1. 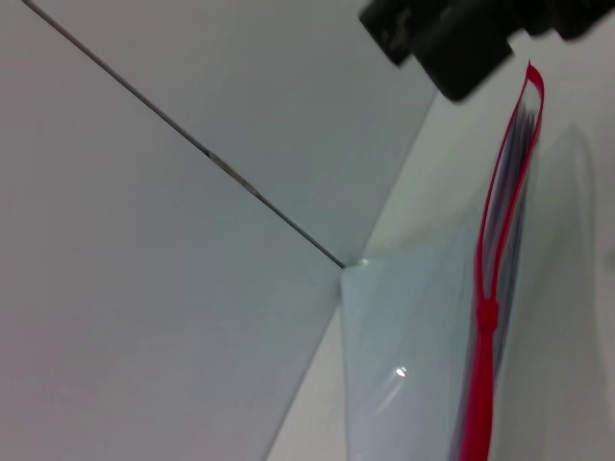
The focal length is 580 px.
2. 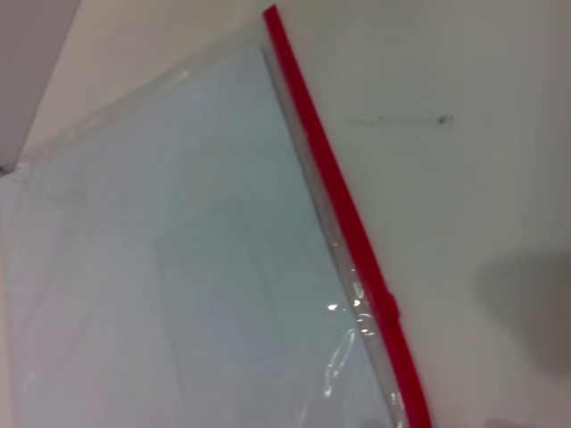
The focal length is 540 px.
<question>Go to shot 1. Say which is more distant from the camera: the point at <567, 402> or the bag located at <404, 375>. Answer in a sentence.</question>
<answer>The bag located at <404, 375> is the more distant one.</answer>
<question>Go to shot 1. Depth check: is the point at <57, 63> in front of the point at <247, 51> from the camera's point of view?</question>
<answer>yes</answer>
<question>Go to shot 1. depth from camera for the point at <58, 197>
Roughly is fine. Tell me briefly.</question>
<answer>13 inches, roughly.</answer>
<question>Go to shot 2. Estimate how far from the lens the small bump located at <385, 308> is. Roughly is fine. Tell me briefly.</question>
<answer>10 inches from the camera.</answer>
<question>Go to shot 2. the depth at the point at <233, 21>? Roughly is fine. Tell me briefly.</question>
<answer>Roughly 14 inches from the viewpoint.</answer>
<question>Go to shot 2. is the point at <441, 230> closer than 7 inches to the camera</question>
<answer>no</answer>
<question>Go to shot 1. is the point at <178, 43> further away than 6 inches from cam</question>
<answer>yes</answer>
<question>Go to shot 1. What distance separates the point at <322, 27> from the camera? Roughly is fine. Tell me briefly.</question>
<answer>Roughly 17 inches from the viewpoint.</answer>
